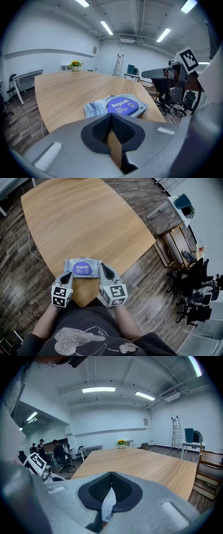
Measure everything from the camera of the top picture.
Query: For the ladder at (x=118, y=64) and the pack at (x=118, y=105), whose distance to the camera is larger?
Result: the ladder
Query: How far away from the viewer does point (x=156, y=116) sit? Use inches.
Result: approximately 5.8 inches
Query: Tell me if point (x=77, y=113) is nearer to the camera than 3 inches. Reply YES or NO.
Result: NO
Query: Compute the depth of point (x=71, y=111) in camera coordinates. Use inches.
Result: approximately 5.0 inches
